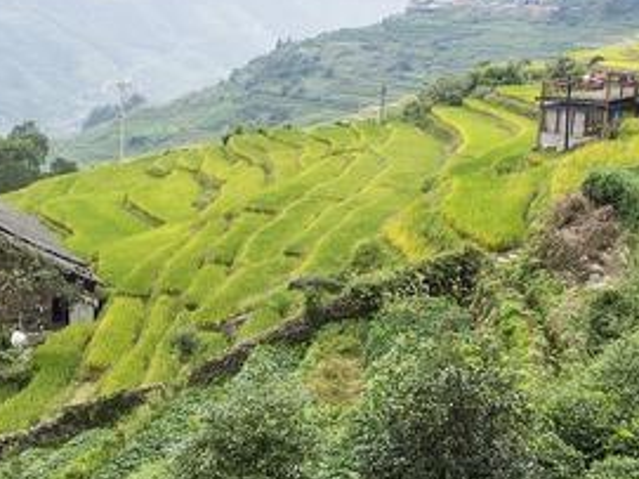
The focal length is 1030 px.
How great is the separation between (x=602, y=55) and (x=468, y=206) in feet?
164

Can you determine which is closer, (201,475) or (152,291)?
(201,475)

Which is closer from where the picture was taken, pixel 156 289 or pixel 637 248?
pixel 637 248

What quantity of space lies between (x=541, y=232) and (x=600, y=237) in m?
1.84

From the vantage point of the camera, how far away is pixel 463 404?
1032 cm

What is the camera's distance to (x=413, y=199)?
3633cm

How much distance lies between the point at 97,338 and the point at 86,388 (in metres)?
2.61

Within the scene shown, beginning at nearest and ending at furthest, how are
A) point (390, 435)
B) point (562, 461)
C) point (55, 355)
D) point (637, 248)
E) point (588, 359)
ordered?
point (390, 435), point (562, 461), point (588, 359), point (637, 248), point (55, 355)

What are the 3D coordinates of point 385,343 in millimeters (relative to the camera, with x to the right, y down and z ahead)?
(1354, 2211, 22440)

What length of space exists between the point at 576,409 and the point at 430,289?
9.07 m

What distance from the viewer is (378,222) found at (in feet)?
115

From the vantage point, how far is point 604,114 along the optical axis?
37012 millimetres

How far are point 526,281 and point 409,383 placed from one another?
13852 mm

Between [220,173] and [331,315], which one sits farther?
[220,173]

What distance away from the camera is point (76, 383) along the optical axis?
29.2m

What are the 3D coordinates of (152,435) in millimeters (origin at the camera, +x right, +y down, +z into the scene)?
(-3674, 4312, 22360)

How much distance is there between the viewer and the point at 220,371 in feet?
79.5

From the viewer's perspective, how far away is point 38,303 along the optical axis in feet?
111

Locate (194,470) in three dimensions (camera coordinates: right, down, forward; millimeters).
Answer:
(-1481, 2739, 12117)

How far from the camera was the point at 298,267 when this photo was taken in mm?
32017

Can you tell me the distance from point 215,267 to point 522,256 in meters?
12.4

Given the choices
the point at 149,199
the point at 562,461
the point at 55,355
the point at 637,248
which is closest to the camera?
the point at 562,461

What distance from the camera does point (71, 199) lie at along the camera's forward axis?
170 ft
